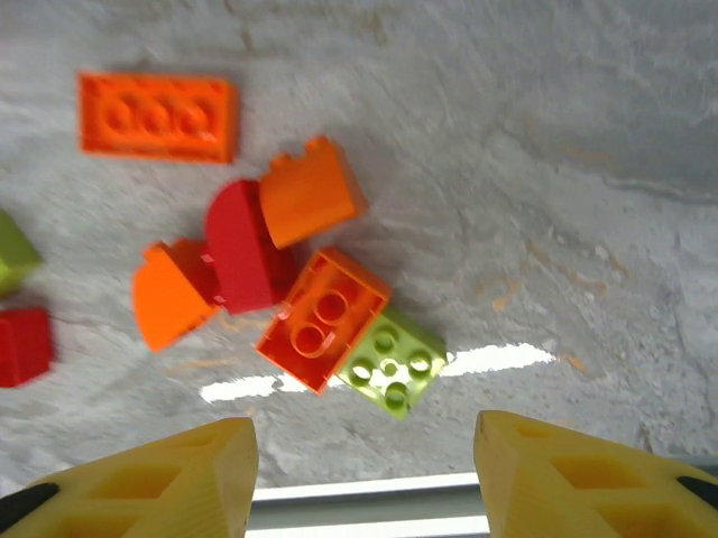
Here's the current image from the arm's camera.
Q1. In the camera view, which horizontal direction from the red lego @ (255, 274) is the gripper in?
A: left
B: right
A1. B

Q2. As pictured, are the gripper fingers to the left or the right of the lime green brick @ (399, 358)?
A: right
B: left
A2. B

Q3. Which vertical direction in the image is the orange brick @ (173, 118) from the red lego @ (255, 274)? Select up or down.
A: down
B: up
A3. B

